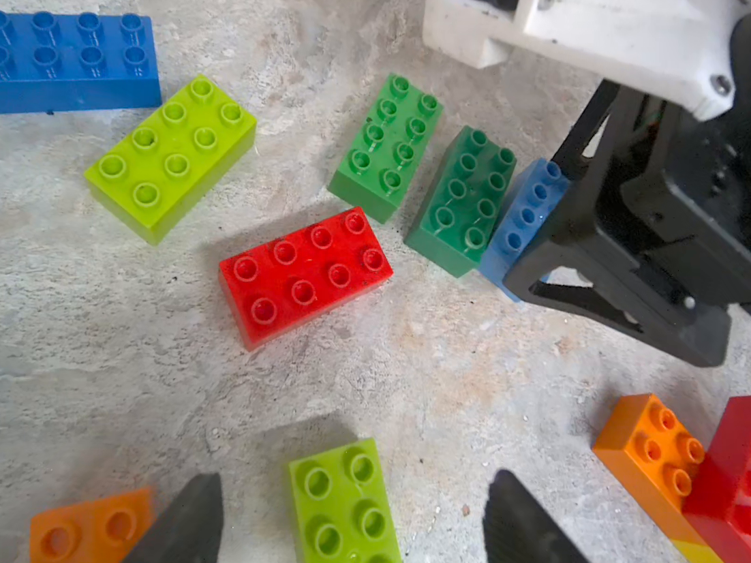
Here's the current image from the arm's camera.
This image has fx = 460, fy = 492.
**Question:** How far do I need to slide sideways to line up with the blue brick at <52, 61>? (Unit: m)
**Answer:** left 0.115

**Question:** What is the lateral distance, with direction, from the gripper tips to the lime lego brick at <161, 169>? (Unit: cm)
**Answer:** left 7.3

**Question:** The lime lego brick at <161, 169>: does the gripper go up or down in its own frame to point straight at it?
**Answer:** up

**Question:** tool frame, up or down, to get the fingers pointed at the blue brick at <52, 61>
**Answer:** up

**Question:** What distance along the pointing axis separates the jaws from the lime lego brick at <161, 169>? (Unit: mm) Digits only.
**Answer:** 102

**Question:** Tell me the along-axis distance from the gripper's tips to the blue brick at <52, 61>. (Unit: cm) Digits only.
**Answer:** 11.9

